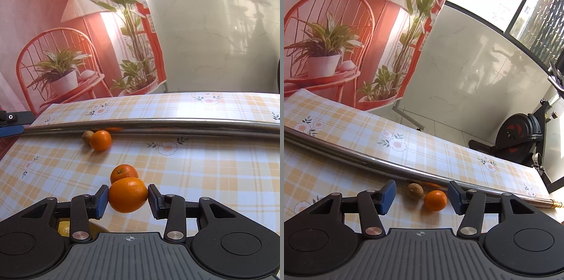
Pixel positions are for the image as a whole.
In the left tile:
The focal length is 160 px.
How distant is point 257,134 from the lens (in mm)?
207

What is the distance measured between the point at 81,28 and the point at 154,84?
0.620 meters

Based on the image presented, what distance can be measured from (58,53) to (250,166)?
79.7 centimetres

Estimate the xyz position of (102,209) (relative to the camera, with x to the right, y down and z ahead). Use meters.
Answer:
(-0.024, 0.044, 0.094)

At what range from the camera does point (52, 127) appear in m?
0.363

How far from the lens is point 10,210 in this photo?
0.736 feet

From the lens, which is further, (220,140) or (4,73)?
(4,73)

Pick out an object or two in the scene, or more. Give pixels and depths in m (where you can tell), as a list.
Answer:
- metal pole (178, 126): 0.255 m
- printed backdrop (70, 53): 0.639 m
- smaller tangerine (123, 173)
- brown kiwi (87, 136): 0.294 m
- yellow fruit (64, 228)
- pale dish (98, 226): 0.150 m

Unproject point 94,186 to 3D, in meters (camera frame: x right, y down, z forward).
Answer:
(-0.069, 0.071, 0.232)

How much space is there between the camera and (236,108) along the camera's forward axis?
0.287 m

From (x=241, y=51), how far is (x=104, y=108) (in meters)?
1.197

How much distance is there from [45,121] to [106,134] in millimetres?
330

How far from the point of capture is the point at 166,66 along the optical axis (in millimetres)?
1131

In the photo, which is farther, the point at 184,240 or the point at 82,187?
the point at 82,187

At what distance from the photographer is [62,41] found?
1.915 feet

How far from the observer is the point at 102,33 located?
70.2 centimetres

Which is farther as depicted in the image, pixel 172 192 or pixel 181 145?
pixel 181 145

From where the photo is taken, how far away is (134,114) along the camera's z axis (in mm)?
353
